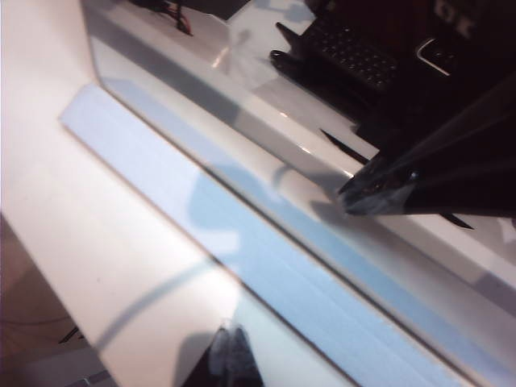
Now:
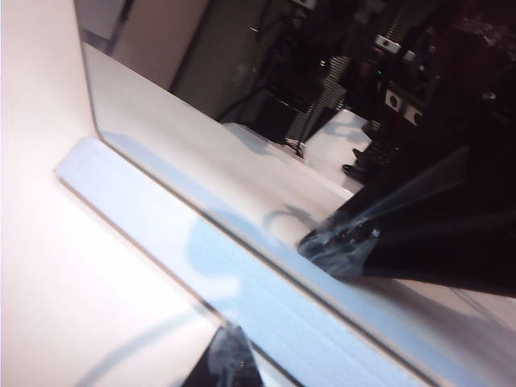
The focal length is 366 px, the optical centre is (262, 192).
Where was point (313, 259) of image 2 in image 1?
moved
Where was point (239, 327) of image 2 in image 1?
moved
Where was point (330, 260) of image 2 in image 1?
moved
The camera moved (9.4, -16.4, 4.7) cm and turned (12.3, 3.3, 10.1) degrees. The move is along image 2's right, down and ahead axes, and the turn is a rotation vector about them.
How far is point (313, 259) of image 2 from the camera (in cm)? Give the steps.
In image 1: it moved, so can't triangulate
Estimated depth ~ 10.6 cm
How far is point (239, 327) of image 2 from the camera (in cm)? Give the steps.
In image 1: it moved, so can't triangulate
Estimated depth ~ 9.6 cm
